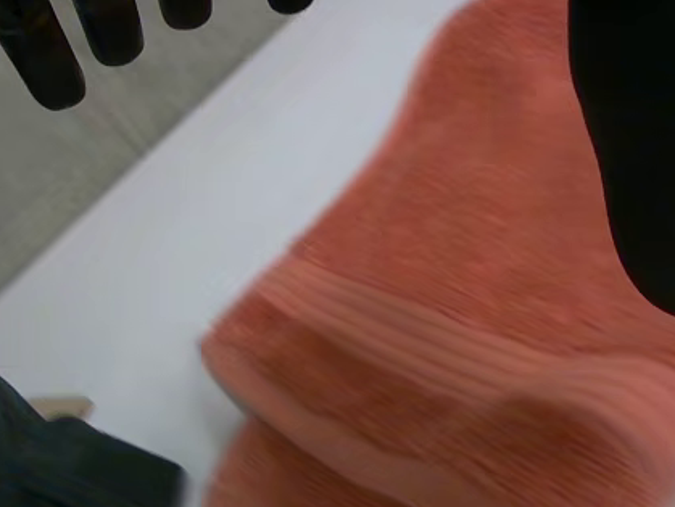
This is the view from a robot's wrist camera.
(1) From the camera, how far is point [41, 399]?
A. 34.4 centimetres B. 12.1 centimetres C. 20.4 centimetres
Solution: A
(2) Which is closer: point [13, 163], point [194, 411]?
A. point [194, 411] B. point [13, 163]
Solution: A
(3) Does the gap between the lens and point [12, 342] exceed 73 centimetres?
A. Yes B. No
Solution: B
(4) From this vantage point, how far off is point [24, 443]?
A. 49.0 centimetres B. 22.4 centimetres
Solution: B
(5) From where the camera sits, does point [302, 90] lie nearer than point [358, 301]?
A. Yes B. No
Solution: B
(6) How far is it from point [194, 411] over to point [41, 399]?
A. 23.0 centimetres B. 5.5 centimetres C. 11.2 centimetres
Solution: C
